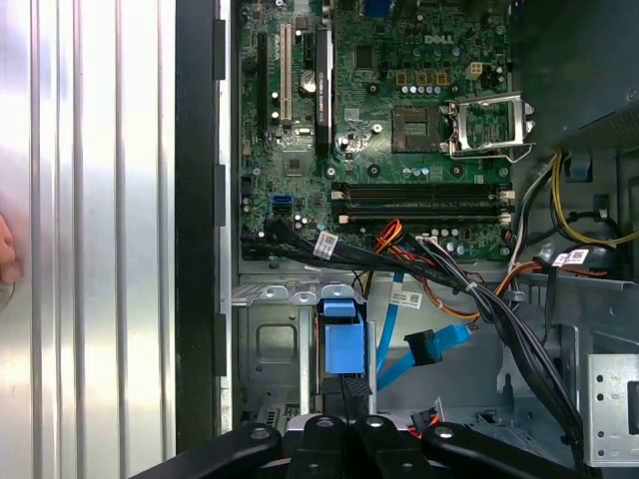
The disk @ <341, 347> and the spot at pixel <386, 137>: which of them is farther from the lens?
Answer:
the spot at pixel <386, 137>
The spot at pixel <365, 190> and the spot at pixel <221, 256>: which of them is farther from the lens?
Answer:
the spot at pixel <365, 190>
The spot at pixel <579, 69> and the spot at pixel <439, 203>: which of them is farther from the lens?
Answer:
the spot at pixel <439, 203>
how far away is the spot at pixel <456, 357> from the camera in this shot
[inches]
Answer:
14.6 inches
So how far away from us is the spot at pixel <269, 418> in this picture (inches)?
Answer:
13.2 inches
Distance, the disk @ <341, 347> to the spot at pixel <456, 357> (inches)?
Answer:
8.0 inches
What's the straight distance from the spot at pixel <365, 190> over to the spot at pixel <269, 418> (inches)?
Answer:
8.4 inches
